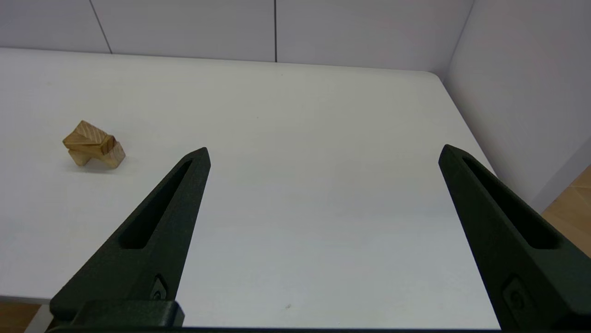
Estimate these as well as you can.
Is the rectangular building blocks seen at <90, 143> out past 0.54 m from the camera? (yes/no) No.
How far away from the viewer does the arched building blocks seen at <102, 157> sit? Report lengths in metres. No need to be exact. Around 0.41 m.
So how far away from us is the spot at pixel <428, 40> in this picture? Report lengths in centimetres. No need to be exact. Around 64 cm.
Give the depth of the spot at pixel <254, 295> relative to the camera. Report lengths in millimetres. Around 302 mm.
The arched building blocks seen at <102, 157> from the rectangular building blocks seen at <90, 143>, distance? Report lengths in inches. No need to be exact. Around 1 in.
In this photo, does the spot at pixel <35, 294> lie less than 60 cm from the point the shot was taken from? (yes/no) Yes.
